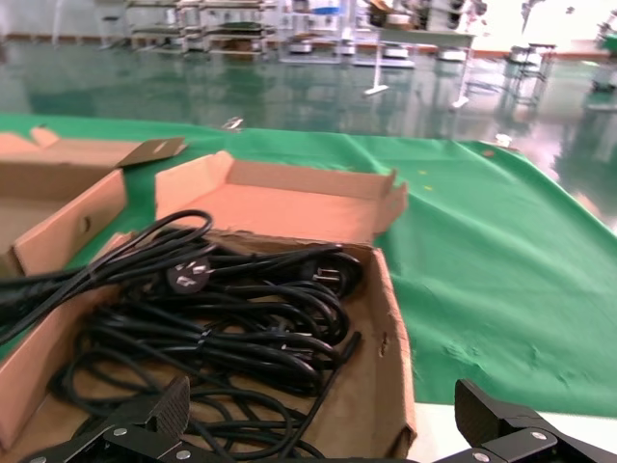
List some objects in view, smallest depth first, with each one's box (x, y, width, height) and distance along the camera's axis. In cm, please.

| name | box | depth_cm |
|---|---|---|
| black power cable | [0, 211, 362, 250] | 26.4 |
| green cloth | [0, 115, 617, 302] | 36.6 |
| open cardboard box | [0, 152, 416, 311] | 46.7 |
| open cardboard box | [0, 127, 183, 150] | 48.7 |
| white folding table | [364, 28, 110, 81] | 271.8 |
| metal shelf rack | [349, 0, 67, 68] | 473.8 |
| metal shelf rack | [277, 0, 67, 65] | 477.3 |
| metal shelf rack | [201, 0, 75, 61] | 478.1 |
| metal shelf rack | [125, 0, 79, 53] | 497.6 |

